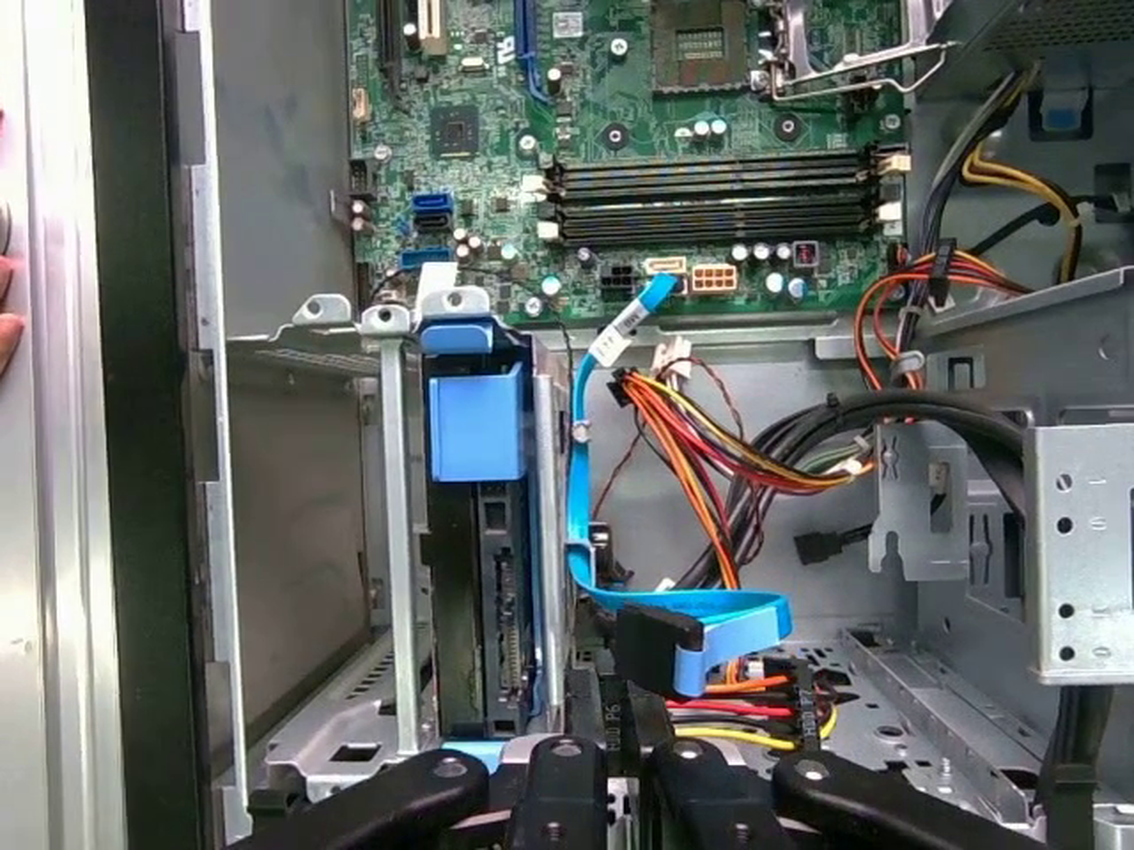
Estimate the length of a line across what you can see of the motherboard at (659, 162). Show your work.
Actual span ~ 23.7 cm
Opposite edges: (351, 162), (908, 162)
Apparent span = 908 - 351 = 557 px
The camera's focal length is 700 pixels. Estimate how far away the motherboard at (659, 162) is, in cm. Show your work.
Distance = focal length * actual span / apparent span = 700 * 23.7 / 557 = 29.8 cm
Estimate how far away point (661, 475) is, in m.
0.326
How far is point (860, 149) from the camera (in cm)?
29.7
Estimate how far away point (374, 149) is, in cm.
31.8
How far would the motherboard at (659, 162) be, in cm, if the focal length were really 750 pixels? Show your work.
Distance = focal length * actual span / apparent span = 750 * 23.7 / 557 = 31.9 cm
